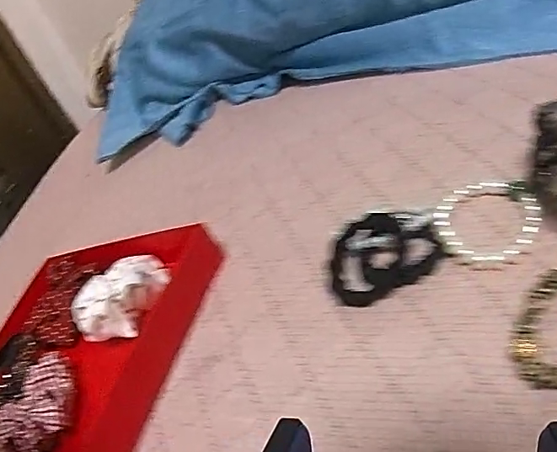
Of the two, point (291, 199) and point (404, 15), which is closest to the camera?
Point (291, 199)

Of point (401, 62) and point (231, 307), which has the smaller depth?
Point (231, 307)

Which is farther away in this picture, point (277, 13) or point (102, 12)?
Point (102, 12)

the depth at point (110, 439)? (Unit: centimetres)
About 27.6 cm

